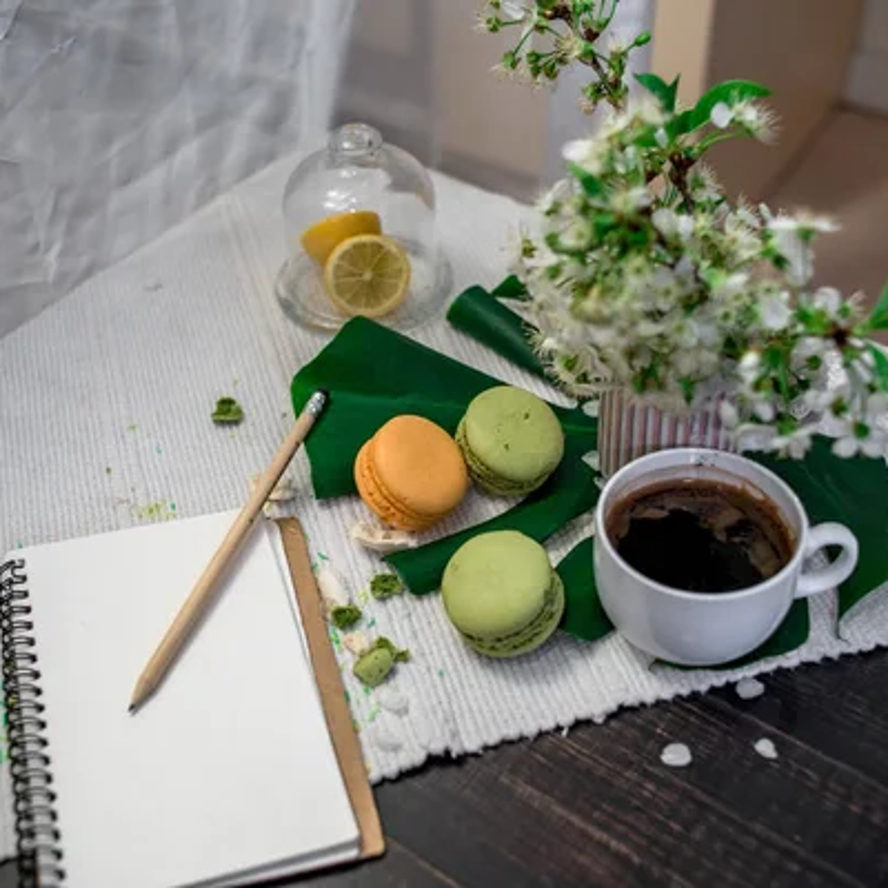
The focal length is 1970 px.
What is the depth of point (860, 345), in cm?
72.2
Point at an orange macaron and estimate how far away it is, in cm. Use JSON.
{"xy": [411, 473], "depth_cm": 84.8}
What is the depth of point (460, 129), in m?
1.247
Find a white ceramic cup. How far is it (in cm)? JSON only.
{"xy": [711, 611], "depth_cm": 76.6}
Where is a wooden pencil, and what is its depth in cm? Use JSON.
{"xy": [223, 558], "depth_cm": 84.0}
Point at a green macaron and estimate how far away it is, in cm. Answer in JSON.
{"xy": [502, 593], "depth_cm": 79.7}
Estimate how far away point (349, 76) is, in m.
1.193
